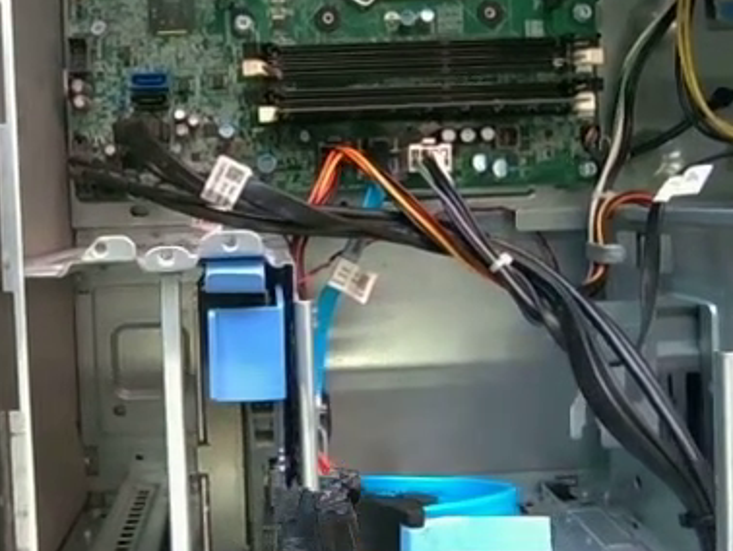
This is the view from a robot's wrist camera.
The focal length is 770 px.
I want to know how far the disk seen at (x=243, y=330) is from the camera. 0.215 m
Estimate the depth separation of the point at (x=689, y=206) relative to the point at (x=169, y=336). 0.089 m
camera distance: the point at (x=590, y=49) less than the point at (x=631, y=387)? no
Quick check: how far is the disk seen at (x=243, y=330) from the point at (x=689, y=206)? 0.183 m
